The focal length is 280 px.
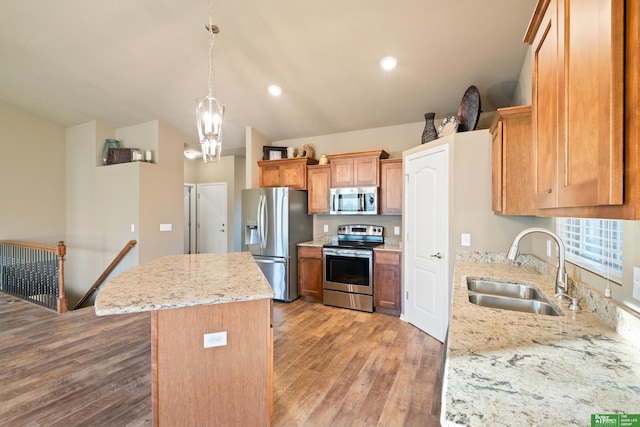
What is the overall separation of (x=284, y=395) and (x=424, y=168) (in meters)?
2.60

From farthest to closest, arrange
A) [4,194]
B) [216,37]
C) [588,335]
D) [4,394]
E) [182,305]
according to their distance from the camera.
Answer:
[4,194] > [216,37] > [4,394] > [182,305] > [588,335]

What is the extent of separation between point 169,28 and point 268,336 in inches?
122

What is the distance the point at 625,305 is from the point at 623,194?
91 centimetres

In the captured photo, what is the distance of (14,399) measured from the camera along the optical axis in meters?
2.00

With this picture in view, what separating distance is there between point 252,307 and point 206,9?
270cm

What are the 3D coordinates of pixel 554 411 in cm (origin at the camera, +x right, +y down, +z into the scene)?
(55, 46, 65)

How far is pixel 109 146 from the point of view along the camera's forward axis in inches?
198

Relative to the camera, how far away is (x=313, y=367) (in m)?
2.46

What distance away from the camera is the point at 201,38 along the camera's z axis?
9.59 feet

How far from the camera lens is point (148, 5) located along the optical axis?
2559mm

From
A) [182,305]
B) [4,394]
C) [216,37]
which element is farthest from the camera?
[216,37]

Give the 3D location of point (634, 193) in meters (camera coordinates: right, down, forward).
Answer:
(0.64, -0.04, 0.57)

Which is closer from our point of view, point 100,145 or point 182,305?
point 182,305

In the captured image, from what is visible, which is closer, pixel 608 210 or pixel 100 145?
pixel 608 210

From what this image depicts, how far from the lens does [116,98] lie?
4.17 metres

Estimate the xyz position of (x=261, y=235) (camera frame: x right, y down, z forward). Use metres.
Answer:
(-0.91, 0.34, 4.32)

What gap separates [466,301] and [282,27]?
278 centimetres

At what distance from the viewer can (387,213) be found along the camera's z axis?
3963 millimetres

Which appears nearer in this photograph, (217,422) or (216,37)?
(217,422)

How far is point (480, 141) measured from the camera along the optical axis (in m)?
2.62

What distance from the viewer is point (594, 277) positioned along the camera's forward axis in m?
1.44

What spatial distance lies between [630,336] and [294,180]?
12.9 ft
